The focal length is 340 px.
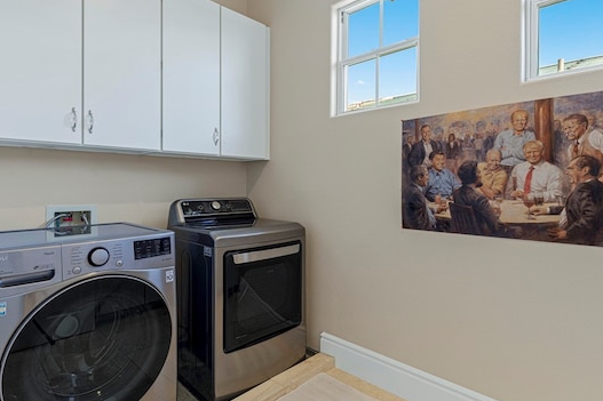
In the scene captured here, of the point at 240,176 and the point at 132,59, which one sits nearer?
the point at 132,59

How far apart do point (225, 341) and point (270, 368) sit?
37 centimetres

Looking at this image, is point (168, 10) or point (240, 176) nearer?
point (168, 10)

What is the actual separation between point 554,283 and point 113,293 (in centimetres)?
176

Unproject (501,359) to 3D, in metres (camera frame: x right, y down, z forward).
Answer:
(0.86, 0.69, 1.51)

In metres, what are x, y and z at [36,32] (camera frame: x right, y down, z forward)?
(-1.13, -0.72, 1.38)

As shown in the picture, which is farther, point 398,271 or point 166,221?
point 166,221

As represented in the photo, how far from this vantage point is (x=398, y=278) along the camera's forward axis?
1.81m

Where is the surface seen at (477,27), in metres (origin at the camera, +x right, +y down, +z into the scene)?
(0.79, -0.78, 1.52)

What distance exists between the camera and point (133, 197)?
2.02m

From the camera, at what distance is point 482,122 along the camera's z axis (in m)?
1.51

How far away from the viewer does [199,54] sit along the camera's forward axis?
1.97m

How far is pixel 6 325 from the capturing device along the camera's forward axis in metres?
1.11

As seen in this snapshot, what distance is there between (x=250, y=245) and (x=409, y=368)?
1.04 m

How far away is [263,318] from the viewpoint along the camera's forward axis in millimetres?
1906

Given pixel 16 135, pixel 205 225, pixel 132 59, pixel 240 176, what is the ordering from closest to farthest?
1. pixel 16 135
2. pixel 132 59
3. pixel 205 225
4. pixel 240 176

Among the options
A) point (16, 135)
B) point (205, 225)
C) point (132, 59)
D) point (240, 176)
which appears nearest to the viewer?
point (16, 135)

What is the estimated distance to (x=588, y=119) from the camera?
4.18ft

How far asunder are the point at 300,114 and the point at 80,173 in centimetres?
134

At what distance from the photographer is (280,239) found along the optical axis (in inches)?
77.0

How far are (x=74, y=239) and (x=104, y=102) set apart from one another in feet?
2.30

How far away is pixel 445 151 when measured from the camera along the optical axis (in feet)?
5.31

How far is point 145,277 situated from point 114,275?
12cm
